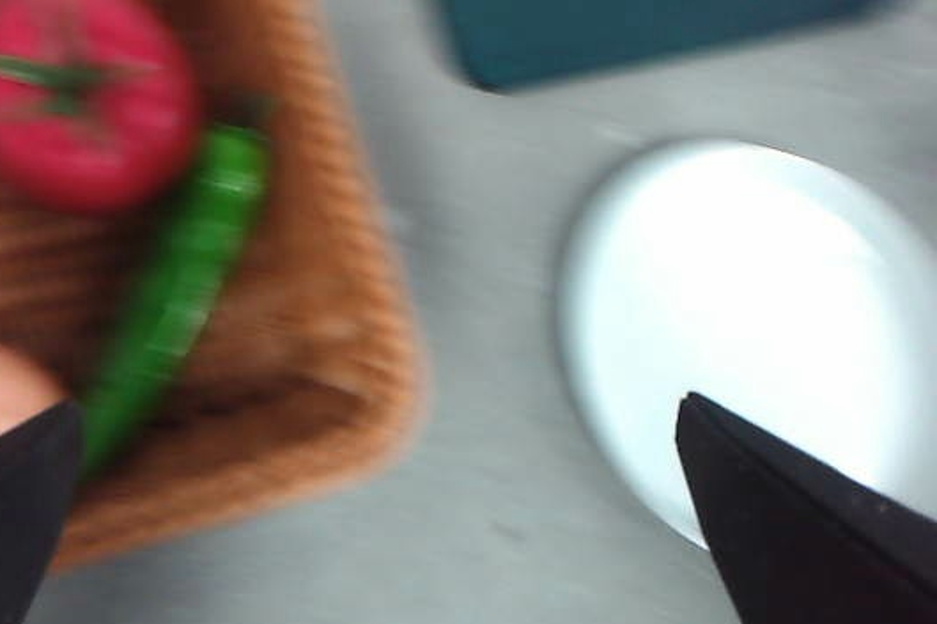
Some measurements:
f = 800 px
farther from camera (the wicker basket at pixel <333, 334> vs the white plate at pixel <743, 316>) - The white plate.
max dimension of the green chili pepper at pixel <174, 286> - 0.138 m.
